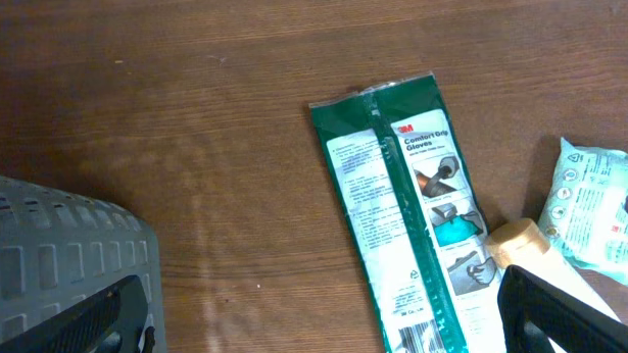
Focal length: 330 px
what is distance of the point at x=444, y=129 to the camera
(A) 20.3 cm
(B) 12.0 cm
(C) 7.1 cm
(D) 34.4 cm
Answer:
(D)
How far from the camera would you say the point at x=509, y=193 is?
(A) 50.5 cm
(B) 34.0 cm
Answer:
(B)
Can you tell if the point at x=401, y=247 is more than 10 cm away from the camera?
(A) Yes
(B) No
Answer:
(A)
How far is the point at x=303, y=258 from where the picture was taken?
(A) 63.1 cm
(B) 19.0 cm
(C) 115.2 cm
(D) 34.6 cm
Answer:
(D)
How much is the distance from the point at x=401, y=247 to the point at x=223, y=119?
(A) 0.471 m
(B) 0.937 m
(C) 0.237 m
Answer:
(C)
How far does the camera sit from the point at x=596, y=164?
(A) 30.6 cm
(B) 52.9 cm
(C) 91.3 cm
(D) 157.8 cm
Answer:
(A)
